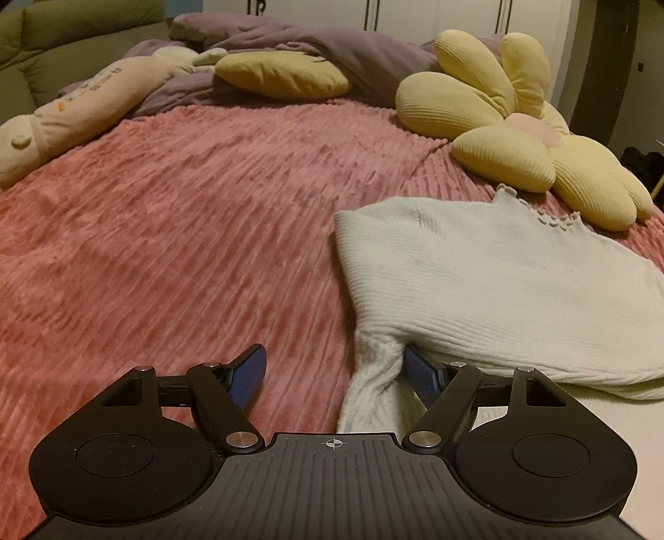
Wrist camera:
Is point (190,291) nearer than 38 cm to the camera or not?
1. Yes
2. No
1
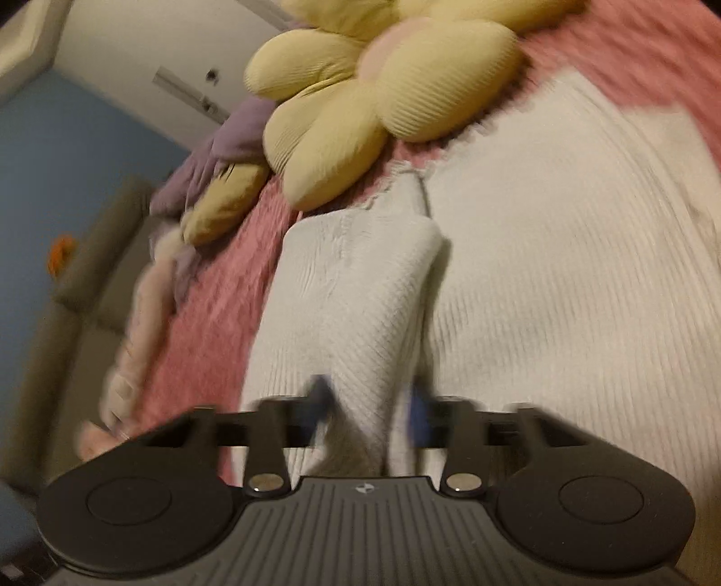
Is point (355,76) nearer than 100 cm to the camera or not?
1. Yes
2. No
1
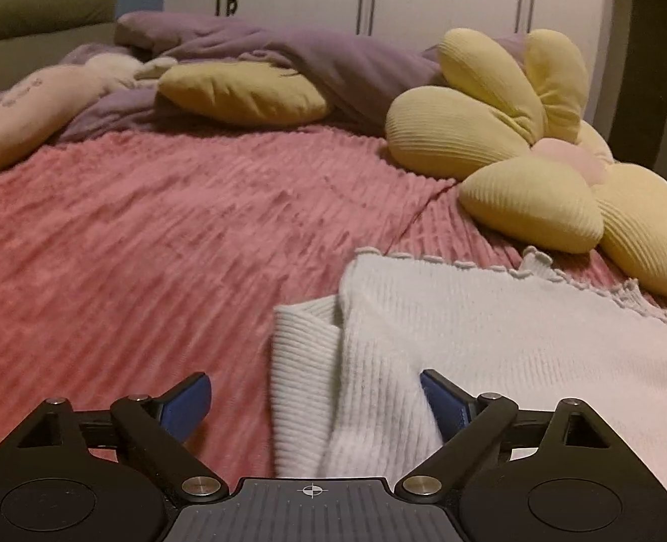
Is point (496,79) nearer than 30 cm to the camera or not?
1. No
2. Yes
1
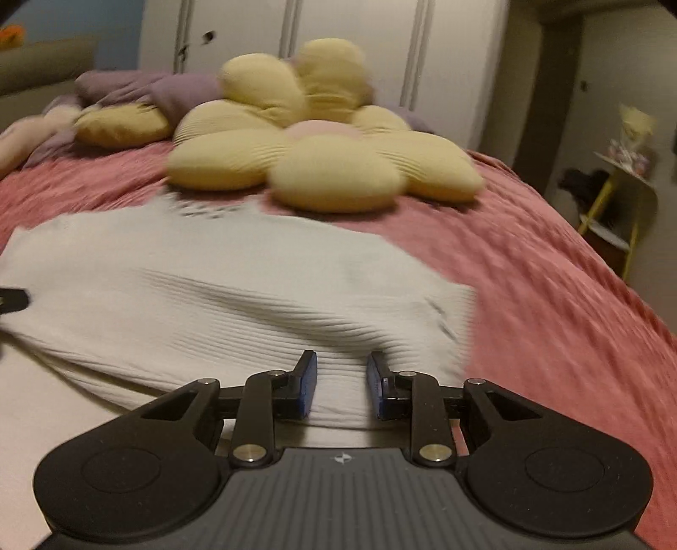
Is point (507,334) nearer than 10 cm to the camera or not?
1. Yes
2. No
2
